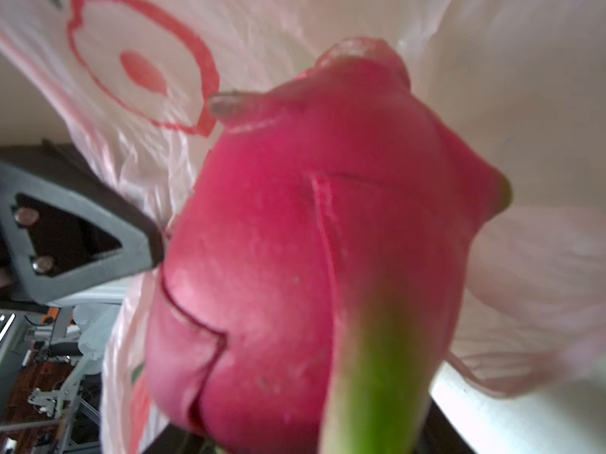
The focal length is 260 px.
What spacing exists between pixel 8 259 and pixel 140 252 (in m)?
0.071

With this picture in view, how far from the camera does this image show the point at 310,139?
55 millimetres

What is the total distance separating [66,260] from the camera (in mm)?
122

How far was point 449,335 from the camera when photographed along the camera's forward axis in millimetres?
68

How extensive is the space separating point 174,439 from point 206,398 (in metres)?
0.011

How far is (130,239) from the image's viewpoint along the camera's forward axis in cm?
9.8

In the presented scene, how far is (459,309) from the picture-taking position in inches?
2.73

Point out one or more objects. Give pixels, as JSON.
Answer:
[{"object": "dragon fruit", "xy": [308, 255]}]

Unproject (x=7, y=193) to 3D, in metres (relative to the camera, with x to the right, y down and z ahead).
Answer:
(-0.117, -0.012, 0.103)

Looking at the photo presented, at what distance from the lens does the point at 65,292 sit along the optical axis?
116mm

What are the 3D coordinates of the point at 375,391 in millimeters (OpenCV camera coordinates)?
(16, 33, 54)

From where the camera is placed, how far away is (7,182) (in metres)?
0.101

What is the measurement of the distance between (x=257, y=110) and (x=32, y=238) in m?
0.122

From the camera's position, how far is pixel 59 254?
0.120 metres
